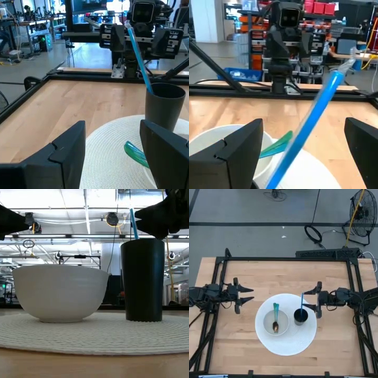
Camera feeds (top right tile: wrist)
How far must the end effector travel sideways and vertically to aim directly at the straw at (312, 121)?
Right by 0.5cm and up by 0.7cm
